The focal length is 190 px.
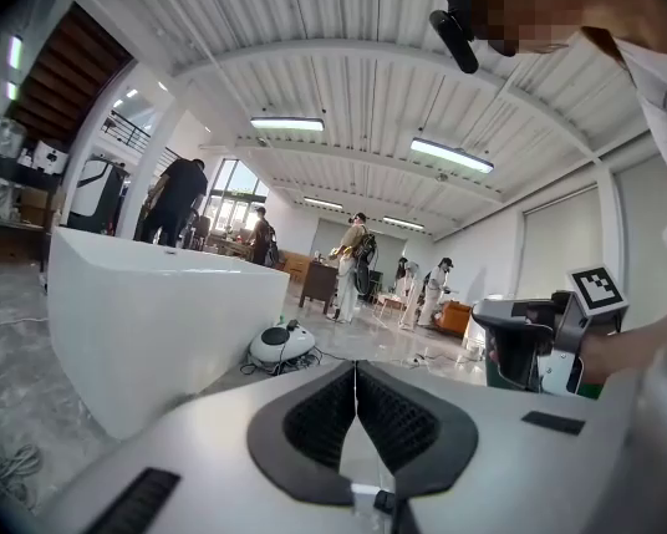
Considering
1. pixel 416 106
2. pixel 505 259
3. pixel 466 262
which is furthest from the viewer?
pixel 466 262

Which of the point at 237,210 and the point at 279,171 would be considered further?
the point at 237,210

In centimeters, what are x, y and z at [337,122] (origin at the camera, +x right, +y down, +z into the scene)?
(2.5, -222.2, 250.0)

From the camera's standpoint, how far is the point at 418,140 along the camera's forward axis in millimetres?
1992

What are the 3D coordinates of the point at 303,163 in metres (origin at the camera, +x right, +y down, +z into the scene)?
(-0.727, -2.363, 4.023)

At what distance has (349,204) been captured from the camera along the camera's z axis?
5.12 m

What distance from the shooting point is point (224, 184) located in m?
5.40

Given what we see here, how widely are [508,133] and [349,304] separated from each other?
10.506 ft

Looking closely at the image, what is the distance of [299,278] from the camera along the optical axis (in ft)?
19.38

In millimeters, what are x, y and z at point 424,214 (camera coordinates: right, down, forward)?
(2455, -1440, 4653)

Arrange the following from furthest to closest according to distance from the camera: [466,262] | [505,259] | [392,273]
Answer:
[392,273] → [466,262] → [505,259]

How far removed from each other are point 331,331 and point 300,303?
987 millimetres

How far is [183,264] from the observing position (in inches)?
44.20

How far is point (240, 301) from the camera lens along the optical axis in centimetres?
95.5

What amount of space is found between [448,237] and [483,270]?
204.6 cm

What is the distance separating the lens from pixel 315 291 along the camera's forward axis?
114.69 inches

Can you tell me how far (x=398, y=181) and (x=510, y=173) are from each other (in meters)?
2.17

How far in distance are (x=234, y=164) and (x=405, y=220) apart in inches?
219.24

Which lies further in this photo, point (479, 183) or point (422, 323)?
point (422, 323)

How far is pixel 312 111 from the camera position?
2369mm

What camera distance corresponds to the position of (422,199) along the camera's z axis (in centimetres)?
413.0

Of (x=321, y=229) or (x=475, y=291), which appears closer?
(x=475, y=291)

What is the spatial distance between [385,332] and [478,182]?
3.14 meters
